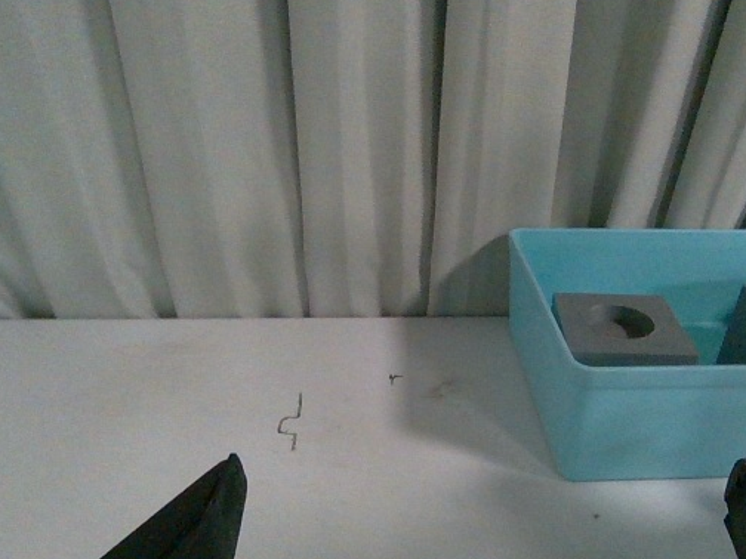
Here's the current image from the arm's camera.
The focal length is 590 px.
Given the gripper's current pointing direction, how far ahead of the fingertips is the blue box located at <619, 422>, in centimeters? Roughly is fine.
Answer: 23 cm
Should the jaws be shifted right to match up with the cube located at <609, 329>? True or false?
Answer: True
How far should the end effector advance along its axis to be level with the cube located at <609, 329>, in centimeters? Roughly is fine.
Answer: 33 cm
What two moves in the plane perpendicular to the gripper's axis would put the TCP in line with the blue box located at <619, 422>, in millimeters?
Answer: Right 122 mm; down 170 mm
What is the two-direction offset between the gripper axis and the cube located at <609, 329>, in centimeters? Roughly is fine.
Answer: Right 14 cm; down 15 cm
